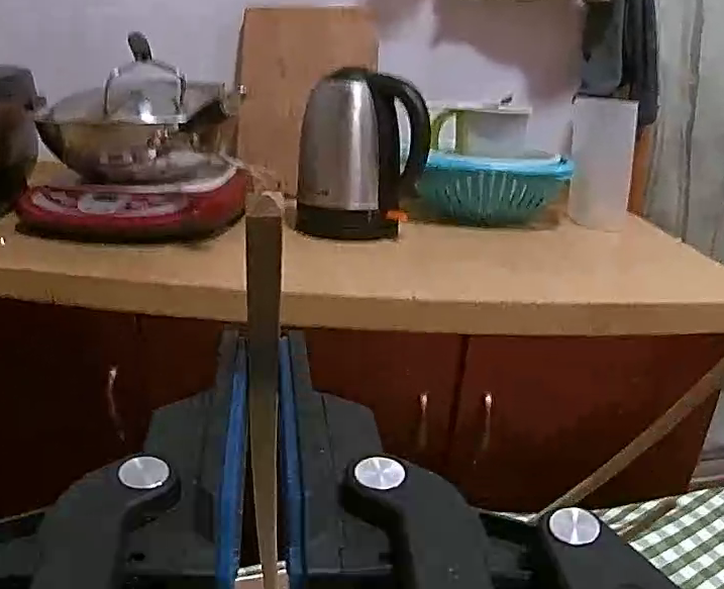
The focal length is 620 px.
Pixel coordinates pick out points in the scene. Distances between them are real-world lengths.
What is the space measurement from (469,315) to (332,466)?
57.6cm

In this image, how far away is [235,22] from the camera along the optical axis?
108.4 centimetres

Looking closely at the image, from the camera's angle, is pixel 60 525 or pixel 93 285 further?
pixel 93 285

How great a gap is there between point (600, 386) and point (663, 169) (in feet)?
3.235

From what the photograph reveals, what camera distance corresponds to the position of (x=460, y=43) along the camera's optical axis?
1102 millimetres

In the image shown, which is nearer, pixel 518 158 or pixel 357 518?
pixel 357 518

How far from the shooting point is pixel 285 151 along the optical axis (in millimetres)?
1097

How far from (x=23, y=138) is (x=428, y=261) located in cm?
64.5

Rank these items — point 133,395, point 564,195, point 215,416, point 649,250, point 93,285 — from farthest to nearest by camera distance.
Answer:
point 564,195, point 649,250, point 133,395, point 93,285, point 215,416

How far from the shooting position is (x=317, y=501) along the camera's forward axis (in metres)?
0.080

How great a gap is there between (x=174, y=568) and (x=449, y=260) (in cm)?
73.7

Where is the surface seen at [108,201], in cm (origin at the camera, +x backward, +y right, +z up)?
(-76.4, -33.2, 11.8)

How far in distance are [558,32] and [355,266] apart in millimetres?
702

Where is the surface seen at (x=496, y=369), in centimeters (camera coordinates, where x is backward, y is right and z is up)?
(-69.0, 15.2, -8.6)

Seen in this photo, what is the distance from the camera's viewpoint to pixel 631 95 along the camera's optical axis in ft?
3.426

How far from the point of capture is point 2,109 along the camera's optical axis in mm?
788

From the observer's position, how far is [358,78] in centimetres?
79.9

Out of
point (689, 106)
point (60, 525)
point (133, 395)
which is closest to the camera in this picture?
point (60, 525)

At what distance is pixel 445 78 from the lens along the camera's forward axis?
1.124 metres

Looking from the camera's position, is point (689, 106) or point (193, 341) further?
point (689, 106)

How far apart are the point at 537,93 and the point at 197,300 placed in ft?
2.653

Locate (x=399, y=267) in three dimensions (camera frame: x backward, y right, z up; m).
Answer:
(-0.753, 0.045, 0.032)

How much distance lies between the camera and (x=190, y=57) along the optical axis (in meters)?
1.102
